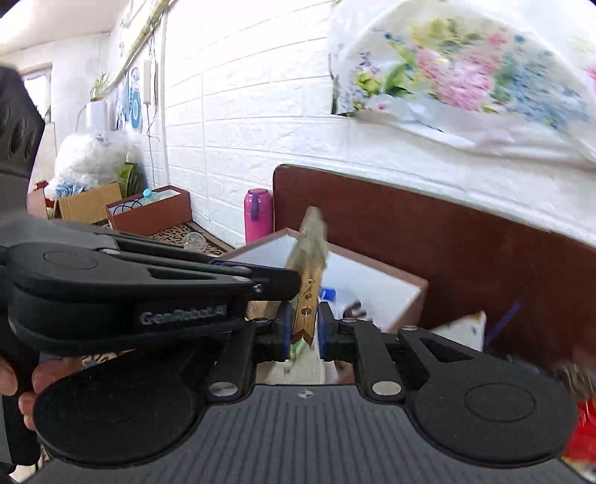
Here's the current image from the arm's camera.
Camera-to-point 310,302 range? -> 12.9 centimetres
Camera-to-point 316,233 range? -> 15.7 centimetres
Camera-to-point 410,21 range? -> 23.6 centimetres
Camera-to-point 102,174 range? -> 108.4 centimetres
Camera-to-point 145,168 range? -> 118.5 centimetres
